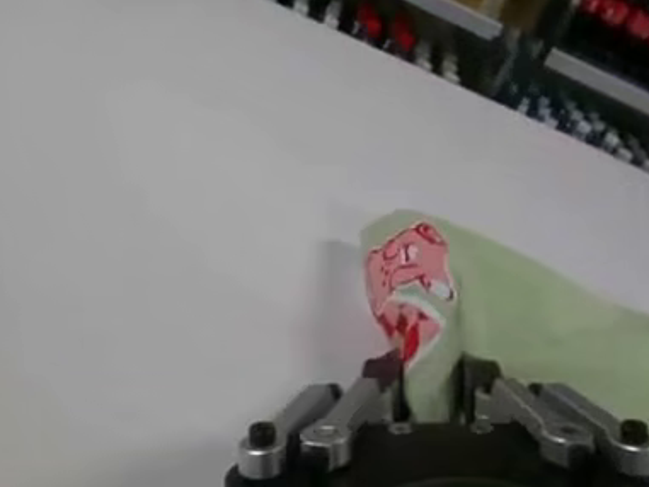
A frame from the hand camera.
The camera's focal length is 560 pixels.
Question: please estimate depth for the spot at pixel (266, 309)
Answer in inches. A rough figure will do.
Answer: 10

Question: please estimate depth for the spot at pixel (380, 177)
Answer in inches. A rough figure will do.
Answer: 14

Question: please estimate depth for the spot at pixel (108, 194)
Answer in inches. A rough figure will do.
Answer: 11

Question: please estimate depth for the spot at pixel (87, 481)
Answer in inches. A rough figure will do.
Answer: 7

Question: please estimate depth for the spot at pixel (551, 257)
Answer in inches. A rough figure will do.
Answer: 14

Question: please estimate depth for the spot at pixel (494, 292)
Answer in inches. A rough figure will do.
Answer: 13

